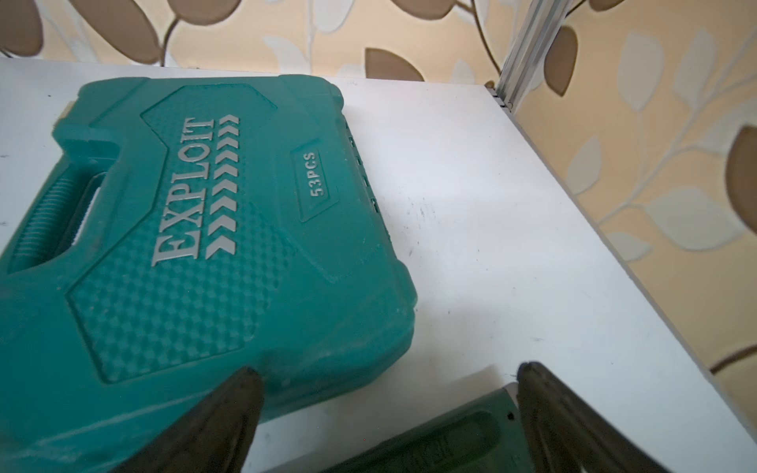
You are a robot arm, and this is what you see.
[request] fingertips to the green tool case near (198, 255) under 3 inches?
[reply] Nope
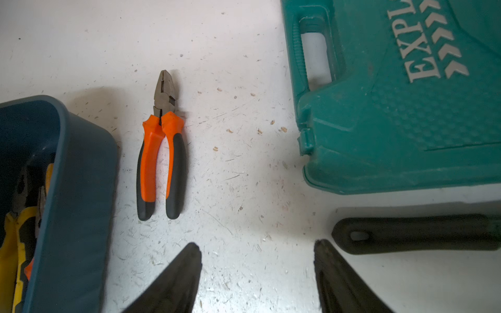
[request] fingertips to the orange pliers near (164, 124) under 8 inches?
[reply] Yep
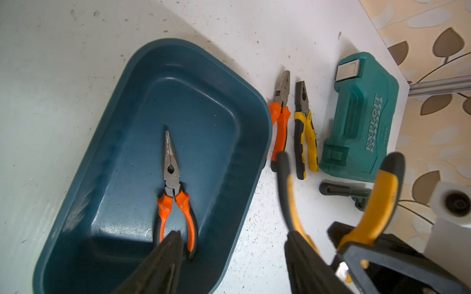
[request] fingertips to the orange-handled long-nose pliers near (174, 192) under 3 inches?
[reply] Nope
